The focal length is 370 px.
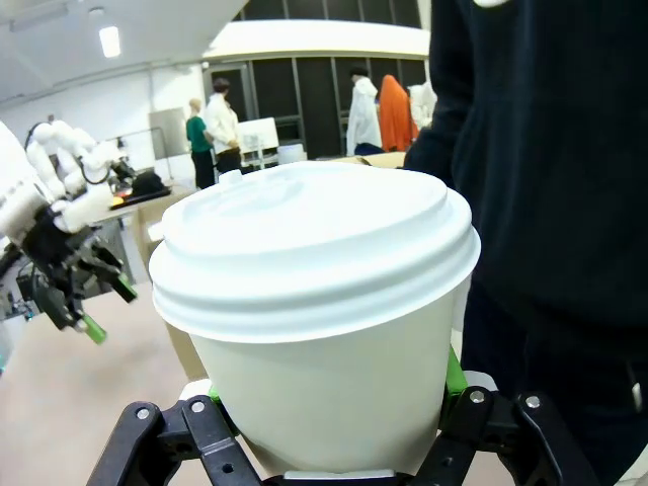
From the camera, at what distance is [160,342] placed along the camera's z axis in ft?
1.791

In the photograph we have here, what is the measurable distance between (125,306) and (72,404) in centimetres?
30.8

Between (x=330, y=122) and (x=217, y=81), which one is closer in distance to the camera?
(x=217, y=81)

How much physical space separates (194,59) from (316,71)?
220.0cm

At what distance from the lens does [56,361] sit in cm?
49.7

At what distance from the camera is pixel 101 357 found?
20.03 inches

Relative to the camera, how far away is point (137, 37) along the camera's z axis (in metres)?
3.593

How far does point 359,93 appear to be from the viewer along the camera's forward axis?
11.385 ft

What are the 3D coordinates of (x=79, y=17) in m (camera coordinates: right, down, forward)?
(-2.275, -2.170, 2.376)

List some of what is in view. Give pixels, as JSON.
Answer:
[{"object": "cup", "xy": [313, 304]}]

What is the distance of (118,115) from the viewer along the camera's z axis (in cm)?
514.9

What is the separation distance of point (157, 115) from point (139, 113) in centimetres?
32.0

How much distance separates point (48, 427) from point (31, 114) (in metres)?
6.494

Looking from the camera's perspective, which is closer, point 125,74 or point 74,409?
point 74,409

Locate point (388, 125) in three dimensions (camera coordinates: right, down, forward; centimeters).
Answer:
(82.6, -162.3, 453.5)

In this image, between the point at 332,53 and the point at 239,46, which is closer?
the point at 239,46

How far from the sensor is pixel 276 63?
19.331 ft

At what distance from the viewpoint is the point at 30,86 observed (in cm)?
380.0
